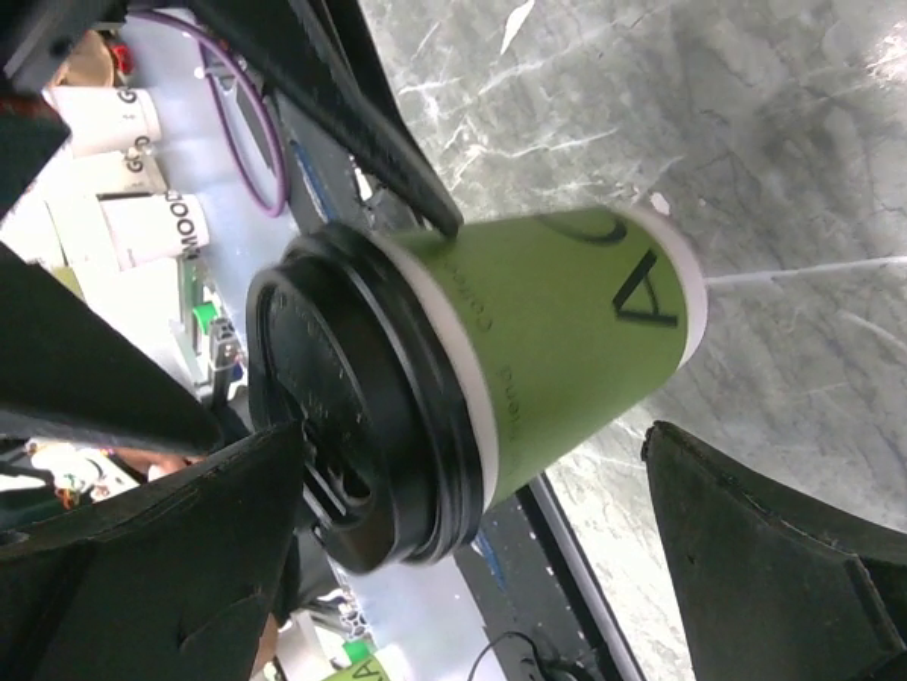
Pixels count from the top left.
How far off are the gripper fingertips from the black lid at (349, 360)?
45 mm
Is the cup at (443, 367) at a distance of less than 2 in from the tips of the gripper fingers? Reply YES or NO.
YES
